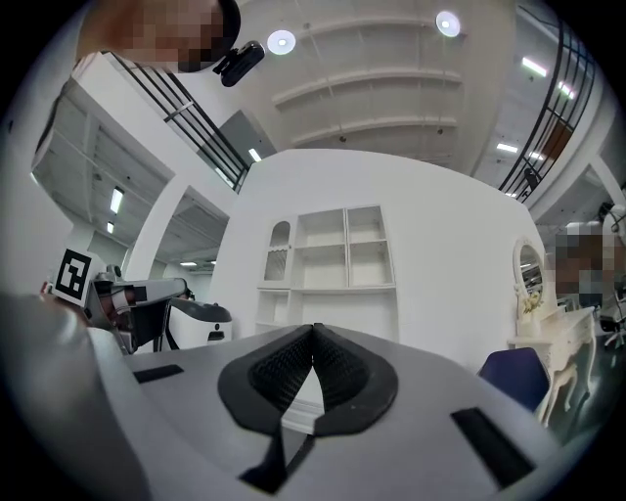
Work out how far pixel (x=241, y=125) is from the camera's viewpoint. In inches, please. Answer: 136.9
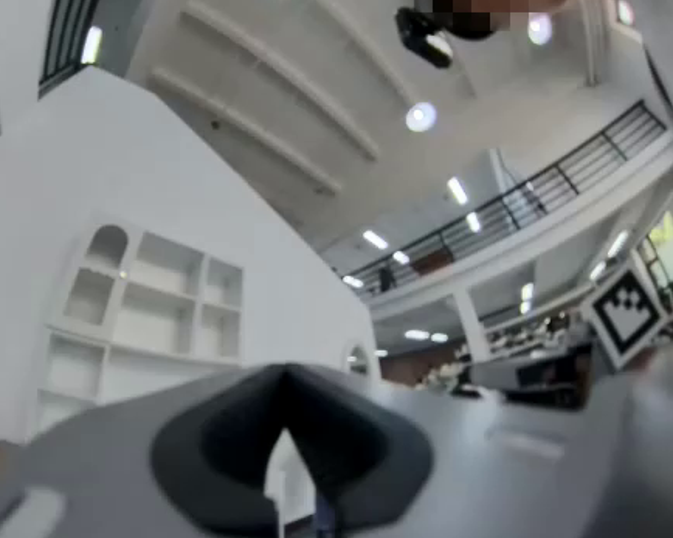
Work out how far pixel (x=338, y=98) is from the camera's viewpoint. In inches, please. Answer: 174.2
